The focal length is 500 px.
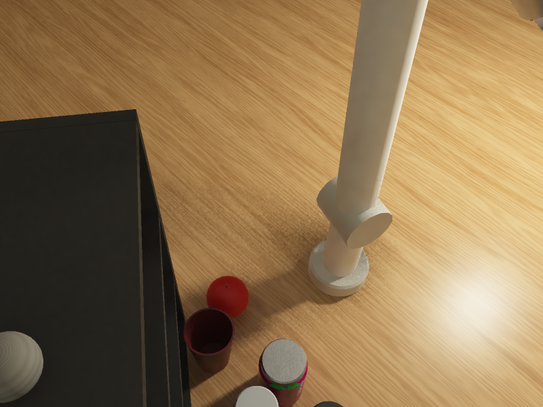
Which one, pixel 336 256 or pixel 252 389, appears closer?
pixel 252 389

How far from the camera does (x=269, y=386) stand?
0.710 metres

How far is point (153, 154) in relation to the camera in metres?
1.091

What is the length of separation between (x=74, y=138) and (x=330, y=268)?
0.527 m

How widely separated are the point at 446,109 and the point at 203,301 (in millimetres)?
752

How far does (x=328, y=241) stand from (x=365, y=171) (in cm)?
21.0

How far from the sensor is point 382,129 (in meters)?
0.595

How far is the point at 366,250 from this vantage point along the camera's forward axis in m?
0.960

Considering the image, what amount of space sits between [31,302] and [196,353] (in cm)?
38.6

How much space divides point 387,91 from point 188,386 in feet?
1.746

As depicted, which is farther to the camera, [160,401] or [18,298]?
[160,401]

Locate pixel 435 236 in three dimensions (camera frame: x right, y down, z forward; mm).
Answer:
(321, 65, 986)

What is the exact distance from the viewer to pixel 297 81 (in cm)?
126.2

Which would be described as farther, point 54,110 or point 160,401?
point 54,110

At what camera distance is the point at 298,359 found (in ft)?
2.323

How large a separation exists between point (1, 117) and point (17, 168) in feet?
2.689

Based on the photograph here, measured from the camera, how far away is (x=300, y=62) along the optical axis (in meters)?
1.309

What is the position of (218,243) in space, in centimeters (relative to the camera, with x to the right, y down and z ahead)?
(-10.1, 7.7, 95.8)

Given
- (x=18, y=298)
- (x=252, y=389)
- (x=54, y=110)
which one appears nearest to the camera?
(x=18, y=298)

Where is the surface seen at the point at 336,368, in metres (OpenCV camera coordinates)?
(0.105, 0.269, 0.819)

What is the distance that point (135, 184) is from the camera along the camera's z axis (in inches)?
17.21

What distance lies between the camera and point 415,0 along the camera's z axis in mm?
460

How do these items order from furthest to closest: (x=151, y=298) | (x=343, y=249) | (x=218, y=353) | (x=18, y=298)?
1. (x=343, y=249)
2. (x=218, y=353)
3. (x=151, y=298)
4. (x=18, y=298)
